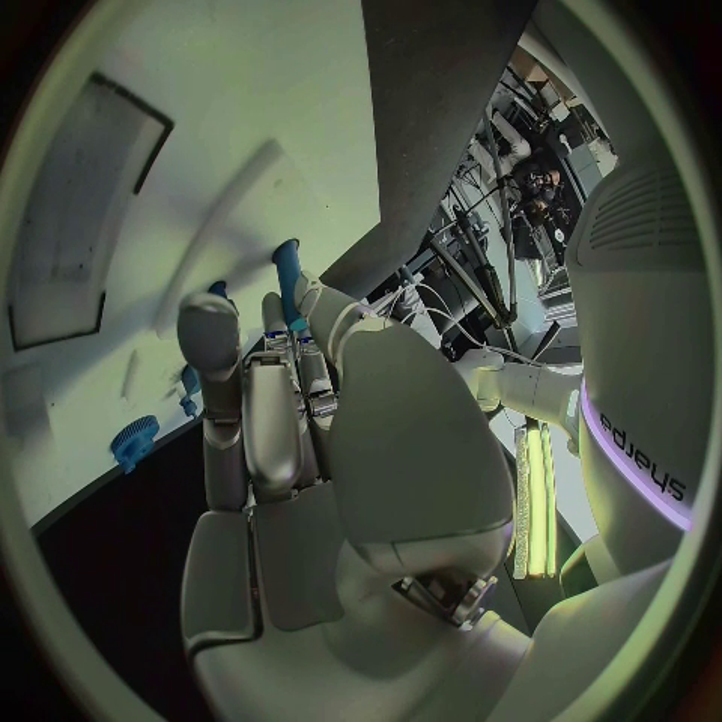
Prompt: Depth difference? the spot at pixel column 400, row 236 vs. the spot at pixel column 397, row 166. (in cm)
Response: 19.2 centimetres.

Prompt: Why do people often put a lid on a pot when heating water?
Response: A lid traps heat and steam, so the water boils faster.

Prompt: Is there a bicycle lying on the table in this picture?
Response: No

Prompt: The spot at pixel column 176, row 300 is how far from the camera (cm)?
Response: 8.4 centimetres.

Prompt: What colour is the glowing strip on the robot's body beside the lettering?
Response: Purple

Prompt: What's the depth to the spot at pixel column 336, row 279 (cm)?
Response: 29.2 centimetres.

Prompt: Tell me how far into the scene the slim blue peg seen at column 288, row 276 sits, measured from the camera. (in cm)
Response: 11.6 centimetres.

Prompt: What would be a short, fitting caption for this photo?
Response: Robot hand at a white table

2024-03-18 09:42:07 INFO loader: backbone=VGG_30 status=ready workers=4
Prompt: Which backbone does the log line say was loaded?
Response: VGG_30

